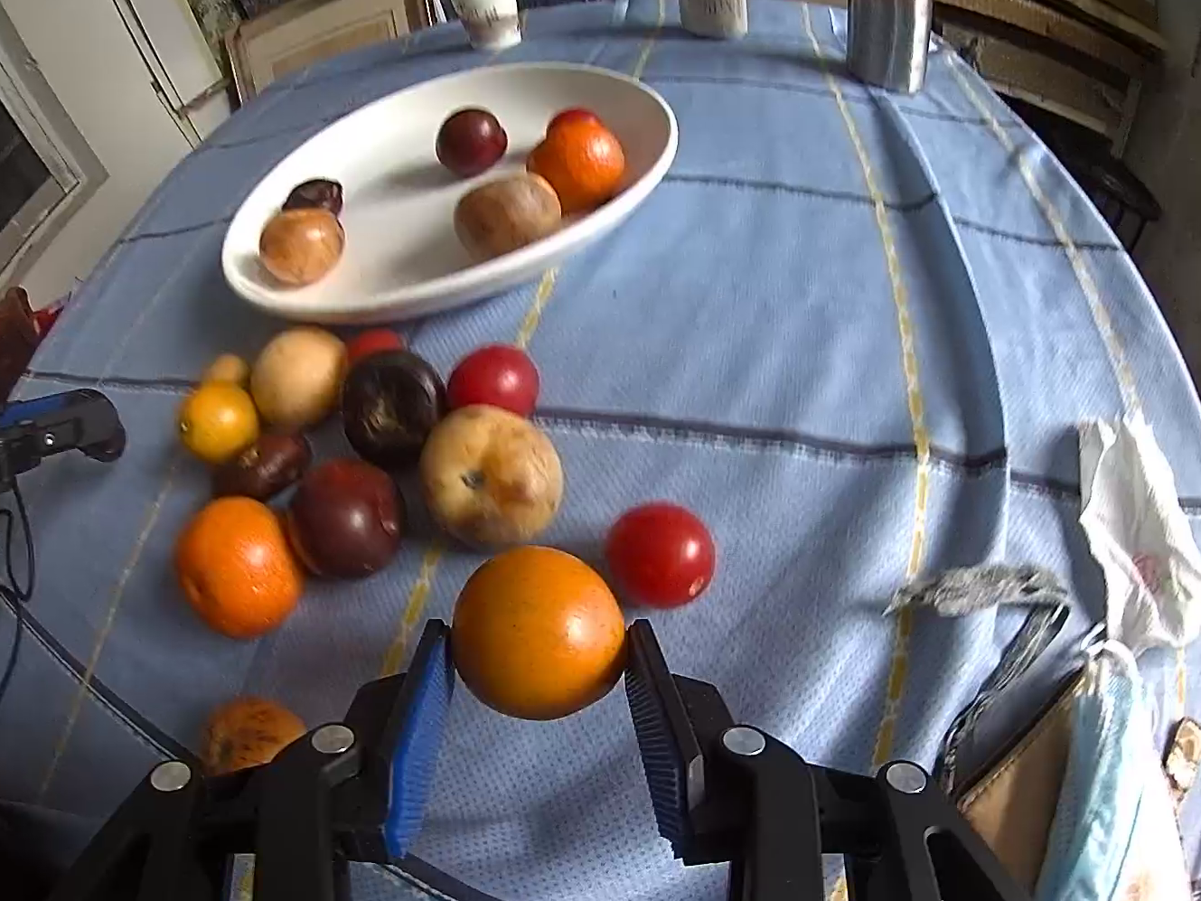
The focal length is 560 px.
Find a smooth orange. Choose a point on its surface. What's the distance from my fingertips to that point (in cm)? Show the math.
Where the fingertips would meet: pixel (546, 648), depth ~ 12.9 cm
Smooth orange: pixel (535, 619), depth ~ 10.7 cm
Ahead = object depth - fingertip depth = 10.7 - 12.9 = -2.2 cm
Right of the fingertips ~ -0.2 cm
Down from the fingertips ~ -1.2 cm
Distance = sqrt(ahead**2 + right**2 + down**2) = sqrt((-2.2)**2 + (-0.2)**2 + (-1.2)**2) = 2.5 cm
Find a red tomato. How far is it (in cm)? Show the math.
Pixel: (661, 554)
Opposite edges: (644, 504), (678, 604)
Span in pixels = sqrt((678 - 644)**2 + (604 - 504)**2) = 106 px
Real span ~ 2.9 cm
Depth = focal length * real span / span in pixels = 560 * 2.9 / 106 = 15.3 cm
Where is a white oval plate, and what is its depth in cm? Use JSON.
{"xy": [404, 264], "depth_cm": 24.8}
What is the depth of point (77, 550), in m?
0.226
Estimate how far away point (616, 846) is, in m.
0.121
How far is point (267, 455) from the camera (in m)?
0.180
